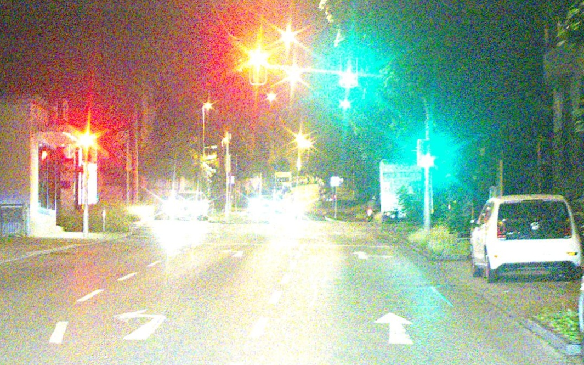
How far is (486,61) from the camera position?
45.9 metres

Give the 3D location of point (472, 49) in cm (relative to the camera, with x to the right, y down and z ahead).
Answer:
(456, -332, 4753)

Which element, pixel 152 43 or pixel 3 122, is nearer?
pixel 3 122

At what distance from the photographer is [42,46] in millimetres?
66309

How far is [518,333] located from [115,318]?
16.6ft

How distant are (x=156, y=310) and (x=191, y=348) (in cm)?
562

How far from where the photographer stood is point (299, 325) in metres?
21.9

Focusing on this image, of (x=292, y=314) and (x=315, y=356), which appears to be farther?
(x=292, y=314)

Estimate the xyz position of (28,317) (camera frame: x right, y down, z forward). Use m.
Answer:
(-3.18, 1.62, 22.61)

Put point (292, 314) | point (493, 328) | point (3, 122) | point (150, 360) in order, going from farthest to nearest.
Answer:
point (3, 122) → point (292, 314) → point (493, 328) → point (150, 360)

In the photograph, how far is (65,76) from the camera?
216 feet

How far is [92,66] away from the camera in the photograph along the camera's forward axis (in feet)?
215

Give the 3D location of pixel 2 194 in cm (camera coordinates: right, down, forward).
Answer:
(-749, 30, 4853)

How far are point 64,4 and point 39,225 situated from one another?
11.8 metres

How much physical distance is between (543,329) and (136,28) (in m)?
44.7

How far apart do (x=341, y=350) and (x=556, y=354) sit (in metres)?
2.12

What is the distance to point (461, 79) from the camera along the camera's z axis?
48139 millimetres

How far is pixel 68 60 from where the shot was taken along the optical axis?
66.0 m

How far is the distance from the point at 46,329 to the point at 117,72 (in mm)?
45673

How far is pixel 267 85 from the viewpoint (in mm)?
59524

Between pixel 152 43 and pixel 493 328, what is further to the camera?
pixel 152 43

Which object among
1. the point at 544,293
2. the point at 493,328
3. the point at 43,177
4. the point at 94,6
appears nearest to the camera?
the point at 493,328

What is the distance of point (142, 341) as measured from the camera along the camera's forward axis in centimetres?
1907
